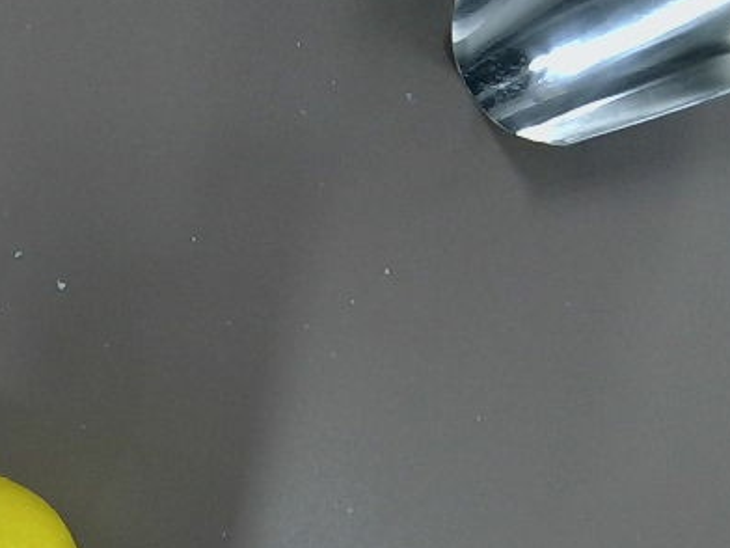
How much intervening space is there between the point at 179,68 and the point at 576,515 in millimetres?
216

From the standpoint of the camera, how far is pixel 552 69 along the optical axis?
0.974 ft

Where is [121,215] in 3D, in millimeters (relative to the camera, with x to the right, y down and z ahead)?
(-89, -22, 311)

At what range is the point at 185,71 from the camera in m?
0.308

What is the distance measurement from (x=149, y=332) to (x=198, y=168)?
6.3 centimetres

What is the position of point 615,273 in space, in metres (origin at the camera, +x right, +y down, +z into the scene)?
(0.089, -0.001, 0.314)

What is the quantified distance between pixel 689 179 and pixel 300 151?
139 mm

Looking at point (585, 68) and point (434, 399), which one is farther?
point (434, 399)

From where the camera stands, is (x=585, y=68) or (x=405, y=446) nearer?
(x=585, y=68)

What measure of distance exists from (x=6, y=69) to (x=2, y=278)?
3.04 inches

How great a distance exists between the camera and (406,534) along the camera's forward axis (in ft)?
1.042

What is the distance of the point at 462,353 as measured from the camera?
31.5cm

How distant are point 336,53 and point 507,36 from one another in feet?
0.198

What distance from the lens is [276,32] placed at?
1.011 ft

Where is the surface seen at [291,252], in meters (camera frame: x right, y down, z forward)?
(-0.027, -0.008, 0.312)

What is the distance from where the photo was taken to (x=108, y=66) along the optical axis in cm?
30.8

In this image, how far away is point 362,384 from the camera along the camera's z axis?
31.5cm

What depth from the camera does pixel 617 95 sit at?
0.968 ft

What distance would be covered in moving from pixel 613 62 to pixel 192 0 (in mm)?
150

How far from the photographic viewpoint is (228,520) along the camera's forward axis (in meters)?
0.317
